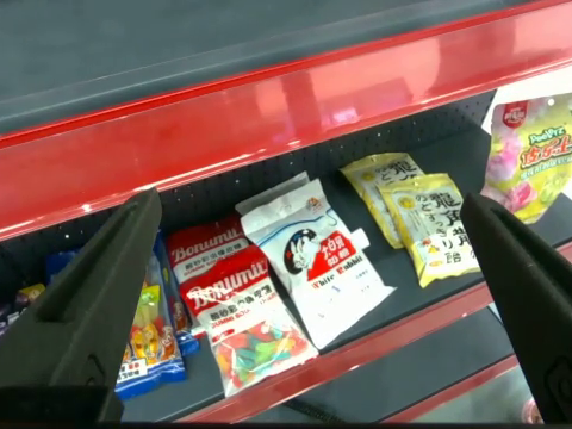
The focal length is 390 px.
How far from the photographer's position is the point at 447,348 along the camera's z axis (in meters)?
0.88

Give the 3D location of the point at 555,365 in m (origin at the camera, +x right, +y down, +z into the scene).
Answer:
(0.060, 0.034, 0.086)

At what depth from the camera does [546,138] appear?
0.54 metres

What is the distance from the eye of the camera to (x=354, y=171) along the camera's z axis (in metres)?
0.69

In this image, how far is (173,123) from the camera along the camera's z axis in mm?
172

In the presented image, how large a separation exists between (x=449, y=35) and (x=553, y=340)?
0.17m

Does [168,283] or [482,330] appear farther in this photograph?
[482,330]

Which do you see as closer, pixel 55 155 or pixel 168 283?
pixel 55 155

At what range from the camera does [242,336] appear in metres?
0.49

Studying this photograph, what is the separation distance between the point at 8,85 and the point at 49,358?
0.16 metres

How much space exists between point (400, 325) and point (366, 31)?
0.44m

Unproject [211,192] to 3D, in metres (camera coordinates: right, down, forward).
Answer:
(-0.117, -0.034, 0.618)

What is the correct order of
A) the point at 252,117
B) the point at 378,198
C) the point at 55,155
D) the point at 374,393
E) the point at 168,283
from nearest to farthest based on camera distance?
the point at 55,155, the point at 252,117, the point at 168,283, the point at 378,198, the point at 374,393

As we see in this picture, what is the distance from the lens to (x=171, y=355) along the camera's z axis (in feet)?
1.56

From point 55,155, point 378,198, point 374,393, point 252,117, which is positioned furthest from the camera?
point 374,393

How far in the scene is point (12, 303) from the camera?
0.54m

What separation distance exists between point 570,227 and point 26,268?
83.5 cm

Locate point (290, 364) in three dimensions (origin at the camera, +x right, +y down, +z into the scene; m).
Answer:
(0.006, 0.189, 0.490)

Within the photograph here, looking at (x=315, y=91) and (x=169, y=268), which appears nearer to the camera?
(x=315, y=91)

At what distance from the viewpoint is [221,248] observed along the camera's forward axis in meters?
0.58

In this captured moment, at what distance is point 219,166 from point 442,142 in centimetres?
66.3

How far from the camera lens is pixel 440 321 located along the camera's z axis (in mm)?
566

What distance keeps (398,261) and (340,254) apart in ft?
0.33
